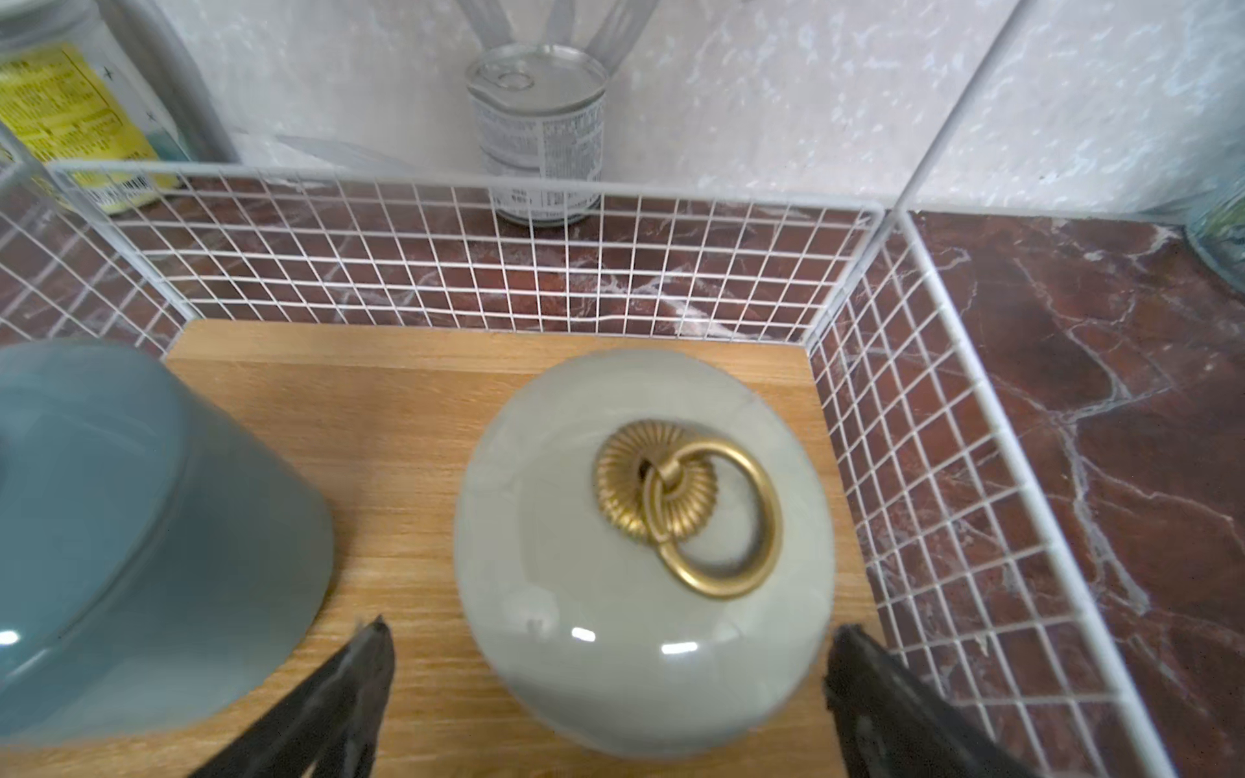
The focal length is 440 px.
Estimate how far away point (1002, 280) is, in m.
0.261
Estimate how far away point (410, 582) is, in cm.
15.0
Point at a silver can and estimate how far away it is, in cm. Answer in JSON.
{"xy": [536, 128], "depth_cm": 22.0}
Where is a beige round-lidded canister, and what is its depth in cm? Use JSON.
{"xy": [640, 559], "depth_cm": 7.2}
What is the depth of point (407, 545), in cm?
15.6
